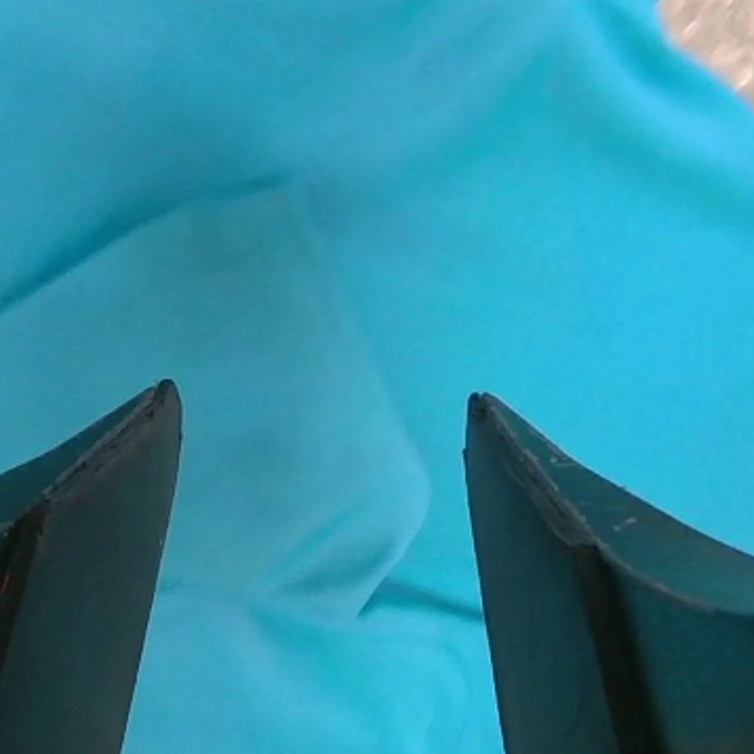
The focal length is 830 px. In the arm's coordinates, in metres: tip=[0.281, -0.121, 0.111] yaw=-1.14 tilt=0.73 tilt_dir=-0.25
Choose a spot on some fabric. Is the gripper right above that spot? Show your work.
Fabric: pixel (298, 110)
Spot straight below the gripper: (163, 269)
Gap right in the picture: about 0.042 m
Gap up in the picture: about 0.043 m
Picture right, in the arm's axes = (cos(yaw), sin(yaw)) = (cos(-1.14), sin(-1.14)) = (0.418, -0.909)
Picture up, in the arm's axes = (-sin(yaw), cos(yaw)) = (0.909, 0.418)
Move = gap right * picture right + gap up * picture up = 0.042 * (0.418, -0.909) + 0.043 * (0.909, 0.418) = (0.057, -0.020) m
Goal = tip + move = (0.281, -0.121) + (0.057, -0.020) = (0.338, -0.141) m
Distance to move = sqrt(0.057^2 + (-0.020)^2) = 0.060 m
Lined up (within 0.02 m)? 0.060 >= 0.02, so no
